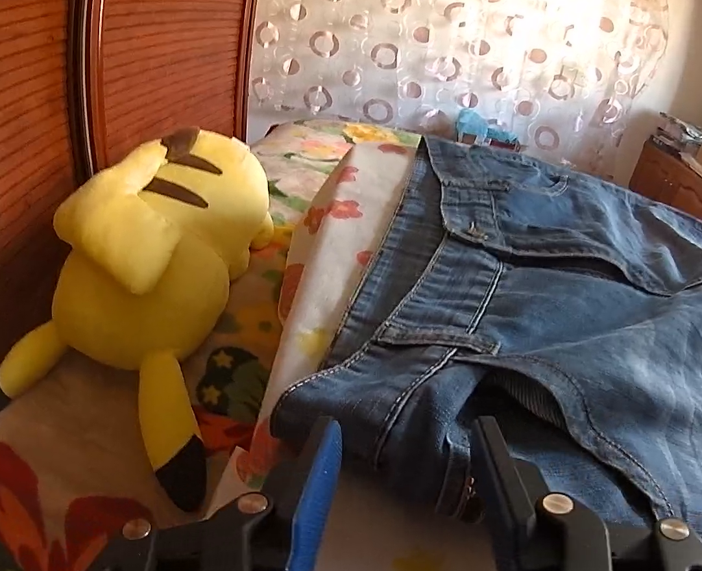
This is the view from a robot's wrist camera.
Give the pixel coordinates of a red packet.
I don't see the red packet anywhere in the frame.

How much distance lies between pixel (88, 167) and the yellow plush toy near (149, 277), point to point? I need it in centimeters. Round it. Reply in plain English.
My estimate is 38 centimetres.

